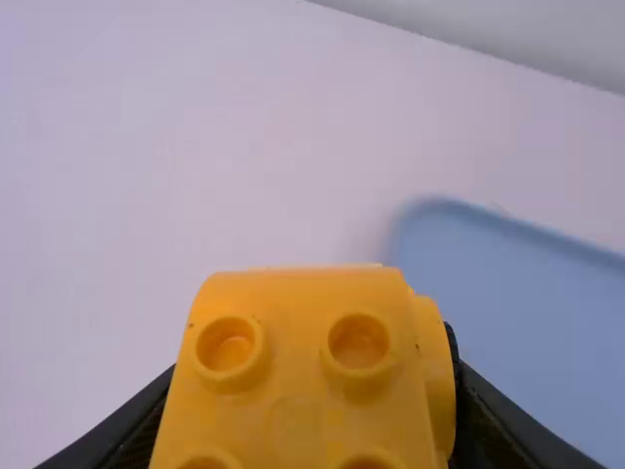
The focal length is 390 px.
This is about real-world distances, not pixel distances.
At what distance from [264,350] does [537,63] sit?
0.376m

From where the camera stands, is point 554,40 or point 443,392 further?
point 554,40

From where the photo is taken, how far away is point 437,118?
0.284 metres

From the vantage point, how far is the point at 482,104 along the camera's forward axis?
0.300 m

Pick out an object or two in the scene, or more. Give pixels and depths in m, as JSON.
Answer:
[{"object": "yellow block", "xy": [296, 414], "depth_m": 0.058}]

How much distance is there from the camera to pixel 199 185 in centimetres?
22.7

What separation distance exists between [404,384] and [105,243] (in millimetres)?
187

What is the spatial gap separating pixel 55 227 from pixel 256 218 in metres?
0.105

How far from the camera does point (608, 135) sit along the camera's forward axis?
0.298 m

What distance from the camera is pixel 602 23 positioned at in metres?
0.296

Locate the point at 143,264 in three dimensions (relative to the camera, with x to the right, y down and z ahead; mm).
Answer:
(-86, 15, 197)

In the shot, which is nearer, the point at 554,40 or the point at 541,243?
the point at 541,243

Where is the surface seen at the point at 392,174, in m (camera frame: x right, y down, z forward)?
(0.051, -0.039, 0.250)

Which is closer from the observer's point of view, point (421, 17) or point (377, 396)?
point (377, 396)

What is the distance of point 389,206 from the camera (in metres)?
0.235

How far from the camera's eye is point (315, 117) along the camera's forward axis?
0.884 feet

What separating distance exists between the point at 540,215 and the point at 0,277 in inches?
11.93

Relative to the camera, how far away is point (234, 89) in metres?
0.275
